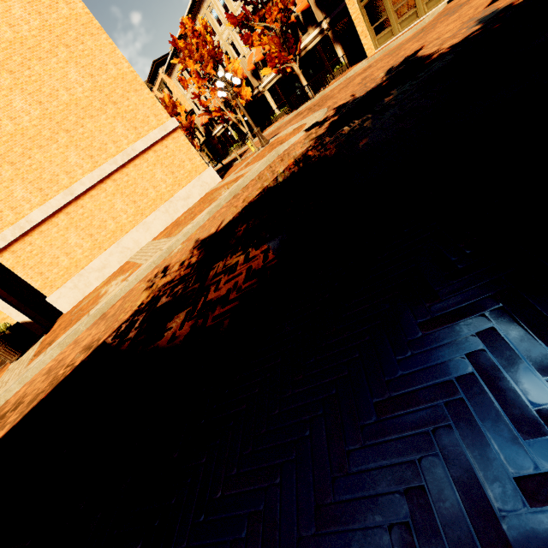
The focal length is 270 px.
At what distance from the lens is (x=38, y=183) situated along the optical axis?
34.8ft

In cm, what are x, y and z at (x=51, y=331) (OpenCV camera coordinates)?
(-762, 198, 939)

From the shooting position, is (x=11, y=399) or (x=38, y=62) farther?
(x=38, y=62)

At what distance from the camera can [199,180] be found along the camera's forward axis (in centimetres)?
1388

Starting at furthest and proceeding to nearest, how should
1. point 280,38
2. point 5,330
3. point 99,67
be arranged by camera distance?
1. point 280,38
2. point 99,67
3. point 5,330

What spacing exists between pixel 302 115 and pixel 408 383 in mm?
18191

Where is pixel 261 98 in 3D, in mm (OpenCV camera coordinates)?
(-1423, -20169, 31406)

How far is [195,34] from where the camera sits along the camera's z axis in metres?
23.4

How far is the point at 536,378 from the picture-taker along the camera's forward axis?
0.98m

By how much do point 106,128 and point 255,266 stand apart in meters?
12.5

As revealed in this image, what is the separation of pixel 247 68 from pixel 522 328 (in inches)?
1377

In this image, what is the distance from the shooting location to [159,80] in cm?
4062

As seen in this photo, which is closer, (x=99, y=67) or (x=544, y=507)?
(x=544, y=507)

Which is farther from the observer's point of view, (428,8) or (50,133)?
(428,8)

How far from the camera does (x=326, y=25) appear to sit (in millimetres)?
21453

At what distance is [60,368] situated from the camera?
5266mm

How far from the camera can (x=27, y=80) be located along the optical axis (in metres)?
10.2

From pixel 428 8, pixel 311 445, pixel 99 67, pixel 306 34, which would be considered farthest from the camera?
pixel 306 34

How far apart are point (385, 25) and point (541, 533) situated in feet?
74.9

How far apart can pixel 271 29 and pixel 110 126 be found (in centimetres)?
1521

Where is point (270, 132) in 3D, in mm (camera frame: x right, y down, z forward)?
(-334, -12267, 23719)

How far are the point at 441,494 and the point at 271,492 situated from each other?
0.70 metres

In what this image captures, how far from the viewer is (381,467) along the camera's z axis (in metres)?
1.06
